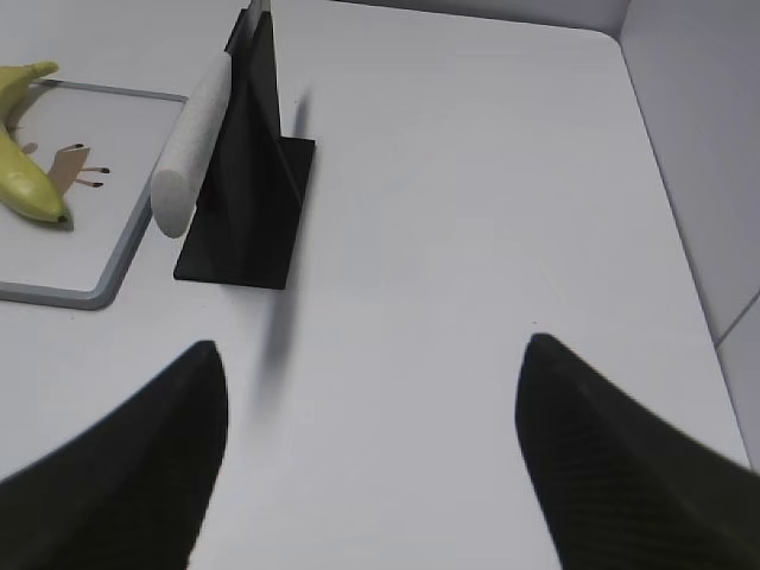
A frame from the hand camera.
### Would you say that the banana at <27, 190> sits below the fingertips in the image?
no

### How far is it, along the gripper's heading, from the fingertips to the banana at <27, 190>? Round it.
30cm

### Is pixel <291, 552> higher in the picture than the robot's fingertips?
no

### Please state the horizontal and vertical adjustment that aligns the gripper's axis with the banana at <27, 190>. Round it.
24cm to the left and 5cm down

